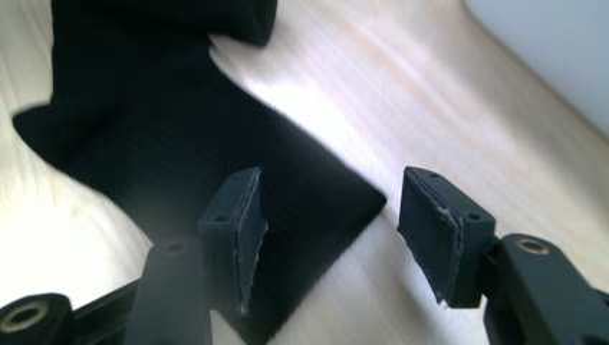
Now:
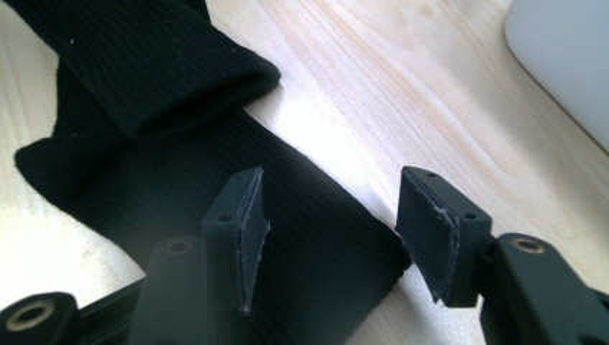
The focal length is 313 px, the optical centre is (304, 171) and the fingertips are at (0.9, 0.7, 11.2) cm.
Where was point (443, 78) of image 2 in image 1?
[405, 39]
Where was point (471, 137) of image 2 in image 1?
[433, 90]
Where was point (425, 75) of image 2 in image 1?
[389, 37]
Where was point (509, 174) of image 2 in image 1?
[469, 122]
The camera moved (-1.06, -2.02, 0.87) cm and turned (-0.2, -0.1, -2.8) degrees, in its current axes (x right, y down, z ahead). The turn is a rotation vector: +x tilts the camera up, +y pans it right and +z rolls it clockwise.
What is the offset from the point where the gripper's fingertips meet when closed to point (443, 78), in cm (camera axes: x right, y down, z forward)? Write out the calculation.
Same point in image 1: (405, 39)
Lens distortion: small
Without the rotation = (405, 39) rotated by (0.2, 0.1, 2.8) degrees = (412, 43)
Shift in y = 43 − 78 = -35 px
Pixels from centre = 43 − 171 = -128 px
Depth = (focal length × move down − pixels from centre × move ahead) ÷ shift = (313 × (-2.02) − (-128) × 0.87) ÷ (-35) = (-632.26 − (-111.36)) ÷ (-35) = -520.9 ÷ (-35) = 14.9 cm
Right of the camera = (x − centre x) × depth ÷ focal length = (443 − 304) × 14.9 ÷ 313 = 6.6 cm
Down from the camera = (y − centre y) × depth ÷ focal length = (78 − 171) × 14.9 ÷ 313 = -4.4 cm
From the fingertips = (right, down, depth) − fingertips = (6.6, -4.4, 14.9) − (0.9, 0.7, 11.2) = (5.7, -5.1, 3.7) cm
Would closing now pinch that exact spot? no
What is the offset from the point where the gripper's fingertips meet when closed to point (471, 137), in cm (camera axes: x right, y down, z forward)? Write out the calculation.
Same point in image 1: (433, 90)
Lens distortion: small
Without the rotation = (433, 90) rotated by (0.2, 0.1, 2.8) degrees = (438, 95)
Shift in y = 95 − 137 = -42 px
Pixels from centre = 95 − 171 = -76 px
Depth = (focal length × move down − pixels from centre × move ahead) ÷ shift = (313 × (-2.02) − (-76) × 0.87) ÷ (-42) = (-632.26 − (-66.12)) ÷ (-42) = -566.14 ÷ (-42) = 13.5 cm
Right of the camera = (x − centre x) × depth ÷ focal length = (471 − 304) × 13.5 ÷ 313 = 7.2 cm
Down from the camera = (y − centre y) × depth ÷ focal length = (137 − 171) × 13.5 ÷ 313 = -1.5 cm
From the fingertips = (right, down, depth) − fingertips = (7.2, -1.5, 13.5) − (0.9, 0.7, 11.2) = (6.3, -2.2, 2.3) cm
Would closing now pinch that exact spot? no
